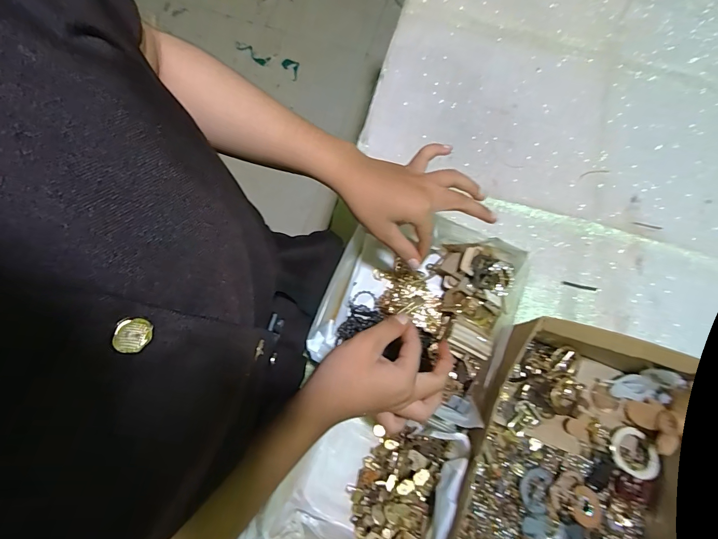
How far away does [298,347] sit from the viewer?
366 mm

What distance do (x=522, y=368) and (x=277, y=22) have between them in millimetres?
1581

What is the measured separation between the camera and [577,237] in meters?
0.494

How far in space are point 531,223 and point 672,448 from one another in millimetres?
279

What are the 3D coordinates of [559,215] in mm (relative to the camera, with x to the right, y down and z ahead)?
(264, -71, 503)

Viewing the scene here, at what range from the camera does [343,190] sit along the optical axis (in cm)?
35.0

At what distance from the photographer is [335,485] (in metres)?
0.426

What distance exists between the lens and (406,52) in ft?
1.827

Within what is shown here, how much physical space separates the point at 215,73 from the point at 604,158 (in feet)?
1.628

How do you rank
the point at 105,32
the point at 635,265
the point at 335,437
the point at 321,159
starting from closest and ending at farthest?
the point at 105,32, the point at 321,159, the point at 335,437, the point at 635,265

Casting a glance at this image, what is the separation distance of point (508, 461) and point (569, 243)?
0.907 ft

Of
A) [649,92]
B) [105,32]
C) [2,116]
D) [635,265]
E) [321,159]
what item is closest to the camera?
[2,116]

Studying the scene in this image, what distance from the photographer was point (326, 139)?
350 mm

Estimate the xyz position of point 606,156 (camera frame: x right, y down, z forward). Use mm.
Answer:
(337, -154, 521)

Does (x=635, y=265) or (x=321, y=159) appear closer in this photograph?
(x=321, y=159)

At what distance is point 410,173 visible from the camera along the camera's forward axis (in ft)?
1.219

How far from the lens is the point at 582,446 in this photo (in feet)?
1.374

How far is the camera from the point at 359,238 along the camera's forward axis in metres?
0.453

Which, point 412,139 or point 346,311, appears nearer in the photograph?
point 346,311

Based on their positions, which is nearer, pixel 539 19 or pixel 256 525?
pixel 256 525

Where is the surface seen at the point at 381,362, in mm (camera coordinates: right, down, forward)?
(18, 75, 306)

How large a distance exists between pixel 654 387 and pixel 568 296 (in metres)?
0.127

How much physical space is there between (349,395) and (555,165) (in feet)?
1.406
